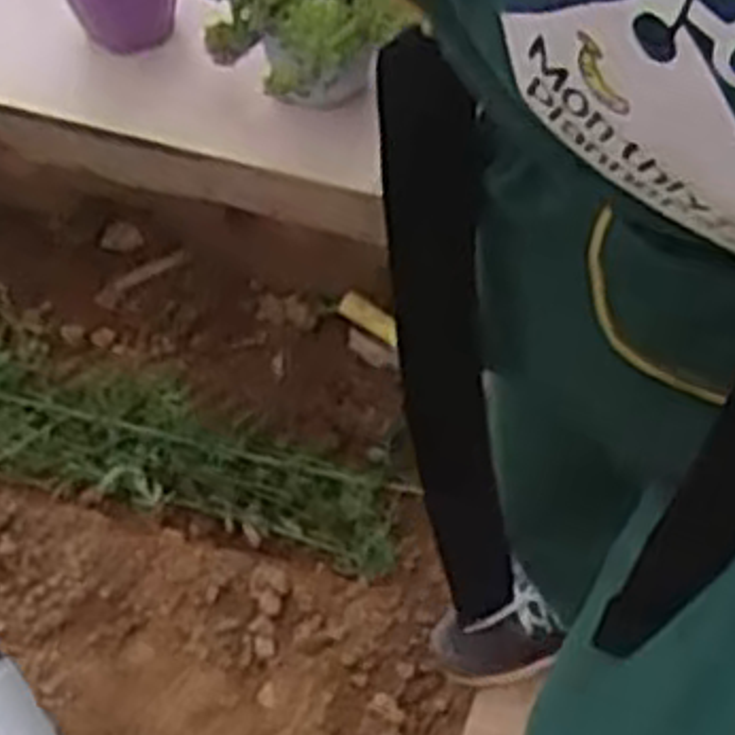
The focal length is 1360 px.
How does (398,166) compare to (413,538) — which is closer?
(398,166)

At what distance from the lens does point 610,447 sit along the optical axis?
23.96 inches

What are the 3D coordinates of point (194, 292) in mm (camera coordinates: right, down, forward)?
(-204, -88, 1623)

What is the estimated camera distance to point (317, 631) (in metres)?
1.385

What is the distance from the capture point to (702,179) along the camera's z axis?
25.8 cm

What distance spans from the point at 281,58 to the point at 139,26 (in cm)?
21.1

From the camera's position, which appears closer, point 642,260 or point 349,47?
point 642,260

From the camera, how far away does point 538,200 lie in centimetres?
44.8

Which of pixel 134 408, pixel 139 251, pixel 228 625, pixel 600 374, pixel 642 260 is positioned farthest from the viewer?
pixel 139 251

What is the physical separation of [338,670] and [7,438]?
1.487 feet

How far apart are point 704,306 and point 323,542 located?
1.049 m

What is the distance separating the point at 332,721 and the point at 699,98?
46.16 inches

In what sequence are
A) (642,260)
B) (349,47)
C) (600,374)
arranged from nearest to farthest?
(642,260) < (600,374) < (349,47)

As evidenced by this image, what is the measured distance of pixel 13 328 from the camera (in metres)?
1.581

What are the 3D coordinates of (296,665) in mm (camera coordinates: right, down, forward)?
(-72, 304, 1366)

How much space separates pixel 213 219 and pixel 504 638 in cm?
64.0

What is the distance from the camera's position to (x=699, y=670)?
1.094 ft

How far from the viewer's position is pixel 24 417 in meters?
1.517

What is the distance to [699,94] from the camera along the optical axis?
0.236 metres

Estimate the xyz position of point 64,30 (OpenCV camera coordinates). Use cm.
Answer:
(-37.4, -41.5, 172.7)

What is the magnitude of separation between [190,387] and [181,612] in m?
0.268

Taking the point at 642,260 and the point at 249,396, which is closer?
the point at 642,260

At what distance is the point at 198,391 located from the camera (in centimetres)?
153.0
